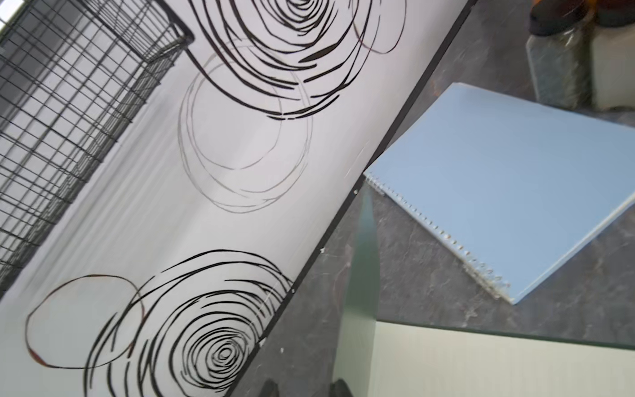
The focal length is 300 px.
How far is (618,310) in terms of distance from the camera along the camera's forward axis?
0.791 feet

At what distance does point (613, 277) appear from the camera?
254mm

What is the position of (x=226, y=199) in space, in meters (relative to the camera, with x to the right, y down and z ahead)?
(-0.126, 0.003, 0.414)

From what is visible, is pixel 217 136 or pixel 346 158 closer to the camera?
pixel 217 136

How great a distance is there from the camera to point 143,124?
1.117 feet

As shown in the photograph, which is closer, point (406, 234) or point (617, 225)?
point (617, 225)

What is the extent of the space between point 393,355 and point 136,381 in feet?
1.133

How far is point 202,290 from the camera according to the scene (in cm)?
41.9

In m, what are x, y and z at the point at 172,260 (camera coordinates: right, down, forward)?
(-0.193, 0.078, 0.388)

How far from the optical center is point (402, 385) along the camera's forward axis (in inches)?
11.80

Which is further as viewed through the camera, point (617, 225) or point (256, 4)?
point (256, 4)

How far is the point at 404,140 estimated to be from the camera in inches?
18.56

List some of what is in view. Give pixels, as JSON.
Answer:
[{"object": "lifted green cover", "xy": [360, 301]}]

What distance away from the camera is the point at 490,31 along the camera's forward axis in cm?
50.0

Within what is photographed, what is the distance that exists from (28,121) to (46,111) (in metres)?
0.017

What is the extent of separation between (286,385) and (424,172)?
32.0cm

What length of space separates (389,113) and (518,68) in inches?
7.45

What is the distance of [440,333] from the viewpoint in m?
0.306
